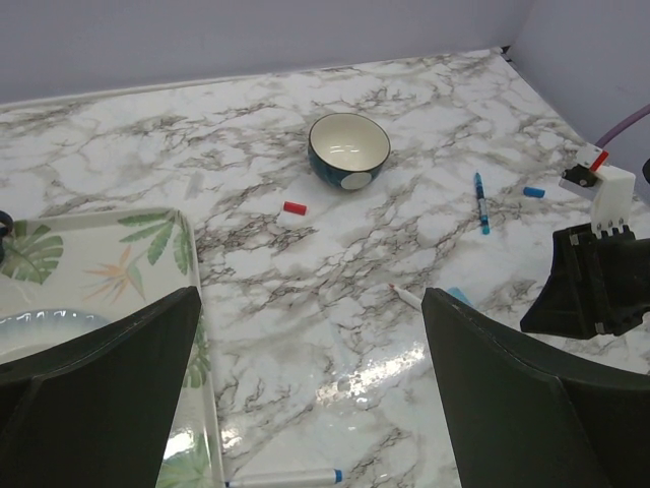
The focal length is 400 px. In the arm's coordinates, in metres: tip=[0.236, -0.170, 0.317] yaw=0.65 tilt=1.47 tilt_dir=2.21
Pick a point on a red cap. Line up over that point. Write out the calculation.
Red cap: at (294, 208)
Going straight down, the gripper lands at: (273, 435)
Gap right in the picture ≈ 0.005 m
Gap up in the picture ≈ 0.280 m
Picture right, in the arm's axes = (cos(yaw), sin(yaw)) = (cos(0.65), sin(0.65)) = (0.796, 0.605)
Picture up, in the arm's axes = (-sin(yaw), cos(yaw)) = (-0.605, 0.796)
Move = gap right * picture right + gap up * picture up = 0.005 * (0.796, 0.605) + 0.280 * (-0.605, 0.796) = (-0.165, 0.226) m
Goal = tip + move = (0.236, -0.170) + (-0.165, 0.226) = (0.071, 0.056) m
Distance to move = sqrt((-0.165)^2 + 0.226^2) = 0.280 m
Lined up before the move (within 0.02 m)? 0.280 >= 0.02, so no
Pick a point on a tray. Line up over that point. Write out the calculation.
Tray: at (187, 238)
Going straight down, the gripper lands at: (273, 435)
Gap right in the picture ≈ -0.123 m
Gap up in the picture ≈ 0.217 m
Picture right, in the arm's axes = (cos(yaw), sin(yaw)) = (cos(0.65), sin(0.65)) = (0.796, 0.605)
Picture up, in the arm's axes = (-sin(yaw), cos(yaw)) = (-0.605, 0.796)
Move = gap right * picture right + gap up * picture up = -0.123 * (0.796, 0.605) + 0.217 * (-0.605, 0.796) = (-0.229, 0.098) m
Goal = tip + move = (0.236, -0.170) + (-0.229, 0.098) = (0.007, -0.072) m
Distance to move = sqrt((-0.229)^2 + 0.098^2) = 0.249 m
Lined up before the move (within 0.02 m)? 0.249 >= 0.02, so no
